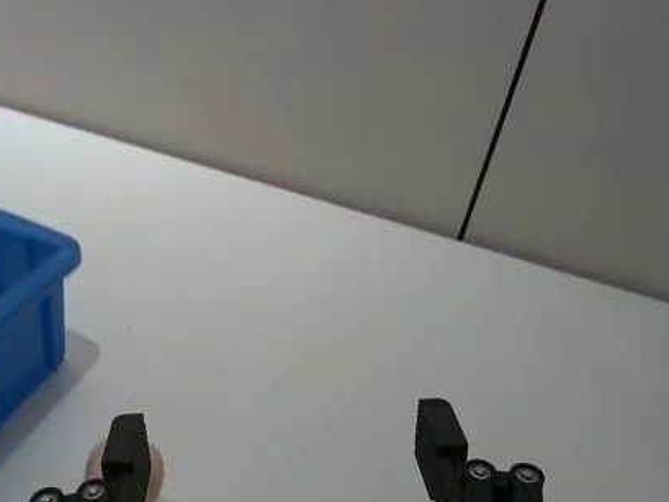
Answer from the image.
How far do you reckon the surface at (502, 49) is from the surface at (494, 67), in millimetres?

Estimated: 13 millimetres.

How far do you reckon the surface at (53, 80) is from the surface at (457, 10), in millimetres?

Estimated: 350 millimetres.

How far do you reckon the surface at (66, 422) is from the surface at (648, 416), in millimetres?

Estimated: 321 millimetres.

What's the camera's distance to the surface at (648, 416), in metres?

That's 0.39 metres.

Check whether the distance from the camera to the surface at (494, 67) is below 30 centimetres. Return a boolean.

False

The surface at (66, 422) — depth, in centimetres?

Close to 30 centimetres.

